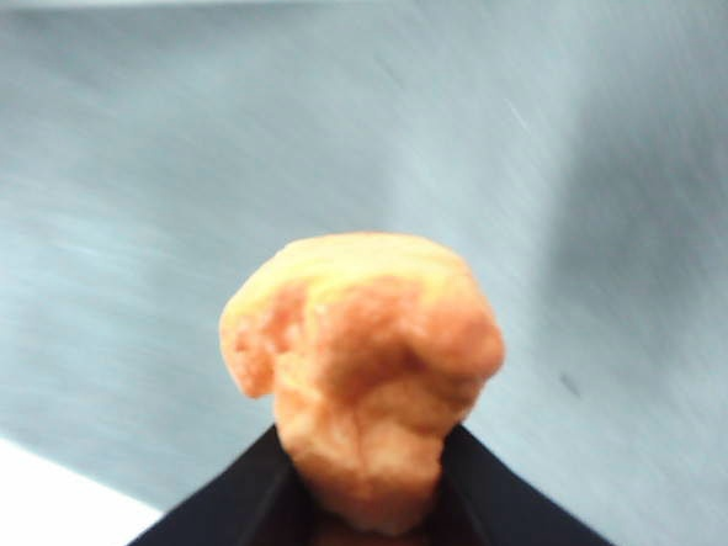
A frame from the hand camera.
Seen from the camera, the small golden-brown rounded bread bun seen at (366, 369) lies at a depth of 0.079 m.
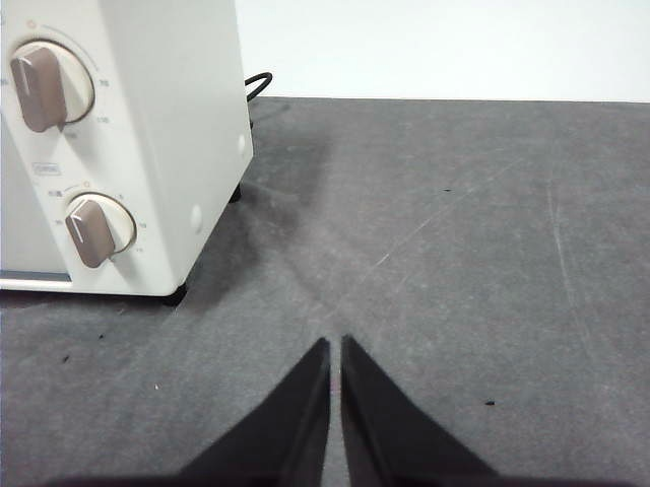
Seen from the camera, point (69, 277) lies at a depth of 0.277 m.
